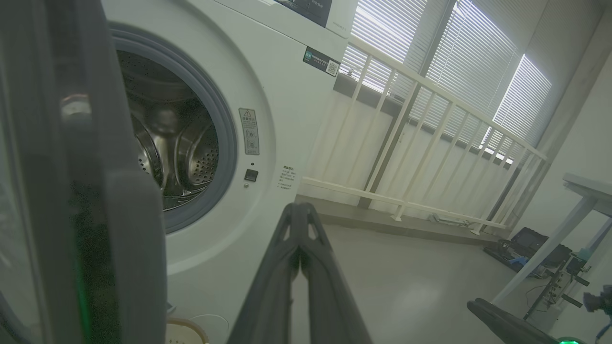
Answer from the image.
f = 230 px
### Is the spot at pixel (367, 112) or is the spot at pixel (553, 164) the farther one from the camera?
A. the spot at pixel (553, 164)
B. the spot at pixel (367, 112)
A

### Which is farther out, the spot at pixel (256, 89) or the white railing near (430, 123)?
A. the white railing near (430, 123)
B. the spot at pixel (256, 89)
A

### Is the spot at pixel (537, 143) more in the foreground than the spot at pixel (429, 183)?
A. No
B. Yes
A

